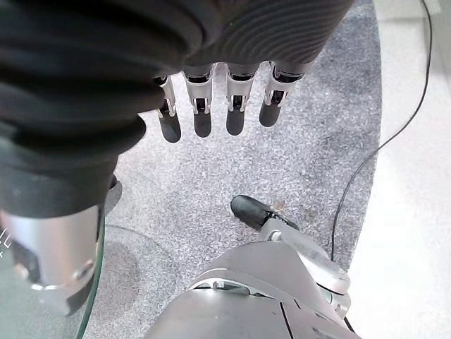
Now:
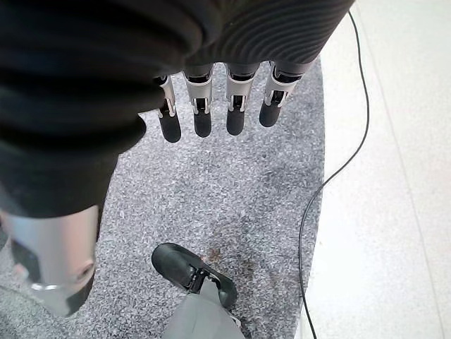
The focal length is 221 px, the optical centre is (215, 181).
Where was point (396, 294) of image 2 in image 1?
[444, 239]
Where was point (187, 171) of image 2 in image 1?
[253, 139]
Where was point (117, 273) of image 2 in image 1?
[205, 217]
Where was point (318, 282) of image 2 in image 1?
[371, 228]
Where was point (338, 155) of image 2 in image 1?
[395, 118]
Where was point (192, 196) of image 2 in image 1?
[258, 159]
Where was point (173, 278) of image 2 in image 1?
[249, 219]
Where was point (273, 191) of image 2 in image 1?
[331, 153]
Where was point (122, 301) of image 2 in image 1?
[211, 237]
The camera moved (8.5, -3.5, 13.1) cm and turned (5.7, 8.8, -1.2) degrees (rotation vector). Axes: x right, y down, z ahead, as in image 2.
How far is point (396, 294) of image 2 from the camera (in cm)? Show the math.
Same point in image 1: (444, 239)
Lens distortion: small
Corrected for the turn = (444, 239) rotated by (-5.7, -8.8, 1.2) degrees = (387, 258)
Parallax in y = 258 - 294 = -36 px
Pixels from centre = 258 - 181 = 77 px
Depth = (focal length * move down - pixels from centre * move ahead) / parallax = (221 * (-3.5) - 77 * 13.1) / (-36) = (-773.5 - 1008.7) / (-36) = -1782.2 / (-36) = 49.5 cm
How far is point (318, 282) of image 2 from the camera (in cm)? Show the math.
Same point in image 1: (371, 228)
Lens distortion: small
Corrected for the turn = (371, 228) rotated by (-5.7, -8.8, 1.2) degrees = (327, 249)
Parallax in y = 249 - 282 = -33 px
Pixels from centre = 249 - 181 = 68 px
Depth = (focal length * move down - pixels from centre * move ahead) / parallax = (221 * (-3.5) - 68 * 13.1) / (-33) = (-773.5 - 890.8) / (-33) = -1664.3 / (-33) = 50.4 cm
